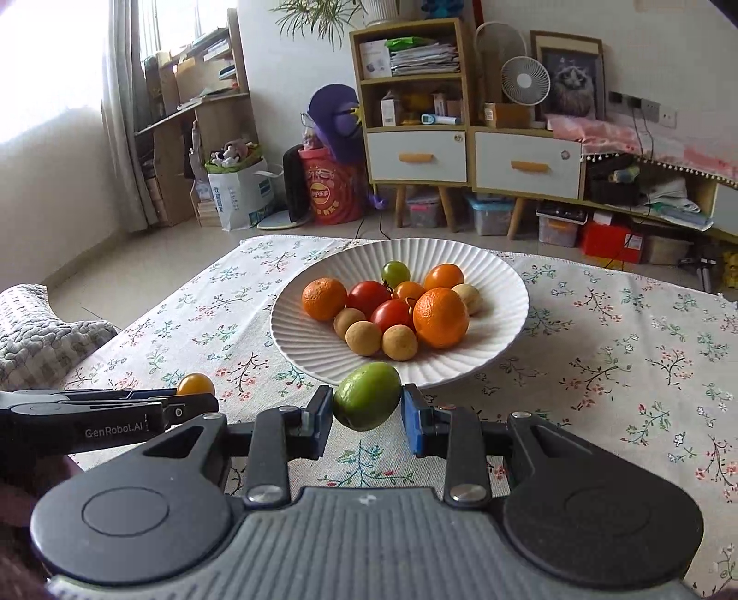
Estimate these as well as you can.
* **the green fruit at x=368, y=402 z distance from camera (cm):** 13.0
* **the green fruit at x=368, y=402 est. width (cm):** 3.2
